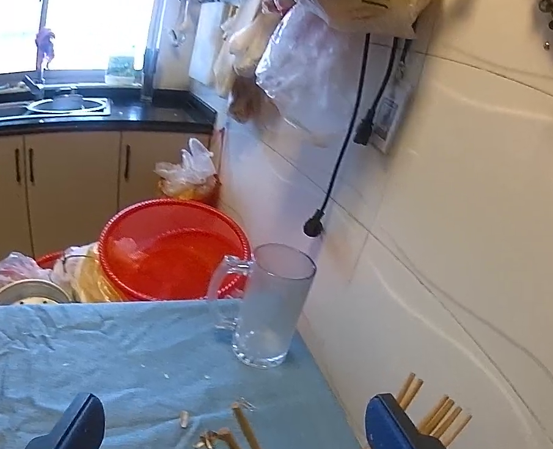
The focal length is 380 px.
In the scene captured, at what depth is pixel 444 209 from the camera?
1.511 ft

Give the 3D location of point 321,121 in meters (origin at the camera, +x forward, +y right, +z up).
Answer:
(0.621, 0.077, 0.177)

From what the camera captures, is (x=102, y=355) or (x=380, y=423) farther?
(x=102, y=355)

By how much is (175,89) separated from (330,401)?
167.7 cm

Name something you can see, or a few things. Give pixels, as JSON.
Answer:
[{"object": "glass mug", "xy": [270, 311]}]

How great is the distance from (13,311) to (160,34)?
5.183 ft

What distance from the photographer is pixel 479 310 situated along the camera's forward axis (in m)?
0.40

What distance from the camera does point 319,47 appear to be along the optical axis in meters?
0.60

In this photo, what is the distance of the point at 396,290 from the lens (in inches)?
20.96

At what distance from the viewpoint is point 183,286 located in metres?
0.85

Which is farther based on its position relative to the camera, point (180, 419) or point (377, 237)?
point (377, 237)

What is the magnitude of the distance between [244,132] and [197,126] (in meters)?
0.35

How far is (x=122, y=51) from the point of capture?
1618 mm

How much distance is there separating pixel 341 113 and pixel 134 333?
47.9 centimetres

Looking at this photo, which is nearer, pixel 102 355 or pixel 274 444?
pixel 274 444

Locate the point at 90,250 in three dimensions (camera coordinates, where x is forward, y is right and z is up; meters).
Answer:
(0.774, -0.418, -0.048)

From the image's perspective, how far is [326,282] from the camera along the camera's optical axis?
0.70 metres

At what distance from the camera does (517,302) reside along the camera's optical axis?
1.152ft
